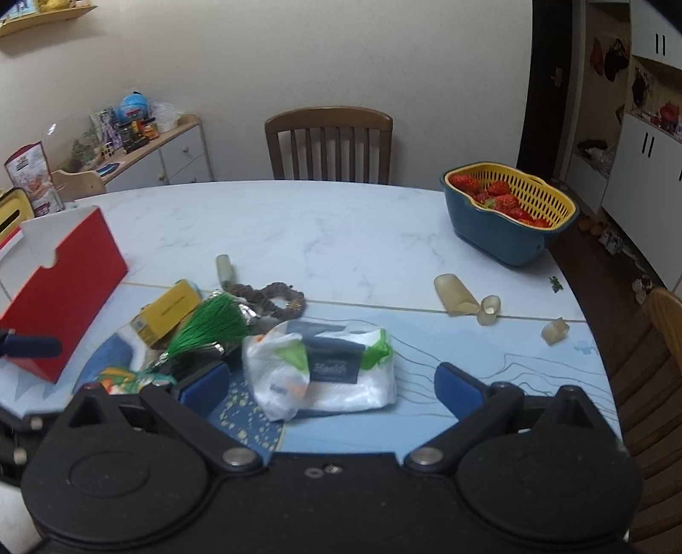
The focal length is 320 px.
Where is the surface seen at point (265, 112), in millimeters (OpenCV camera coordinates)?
(-270, -696, 1069)

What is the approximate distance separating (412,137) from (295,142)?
1.434 feet

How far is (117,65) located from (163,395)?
5.050ft

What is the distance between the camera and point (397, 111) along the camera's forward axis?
1.010m

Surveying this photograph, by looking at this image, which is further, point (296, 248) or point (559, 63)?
point (559, 63)

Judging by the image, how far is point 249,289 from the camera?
28.7cm

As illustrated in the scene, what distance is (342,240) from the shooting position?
16.29 inches

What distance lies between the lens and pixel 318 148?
111.0cm

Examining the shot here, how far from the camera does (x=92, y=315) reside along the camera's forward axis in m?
0.321

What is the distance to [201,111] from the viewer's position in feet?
3.517

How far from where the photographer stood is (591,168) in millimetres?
1776

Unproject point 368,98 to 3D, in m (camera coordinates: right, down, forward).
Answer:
(0.119, -0.698, 0.990)

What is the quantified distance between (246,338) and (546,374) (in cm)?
27.7

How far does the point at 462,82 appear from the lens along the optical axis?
882 mm

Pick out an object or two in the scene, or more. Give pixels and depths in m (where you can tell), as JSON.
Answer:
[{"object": "red box", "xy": [64, 294], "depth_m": 0.272}, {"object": "plastic bag", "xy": [324, 371], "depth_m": 0.232}, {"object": "blue basket", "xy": [507, 217], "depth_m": 0.301}, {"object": "bead bracelet", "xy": [273, 298]}]

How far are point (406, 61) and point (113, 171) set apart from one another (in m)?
1.015

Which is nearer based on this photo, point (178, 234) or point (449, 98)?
point (178, 234)

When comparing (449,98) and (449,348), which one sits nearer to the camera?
(449,348)
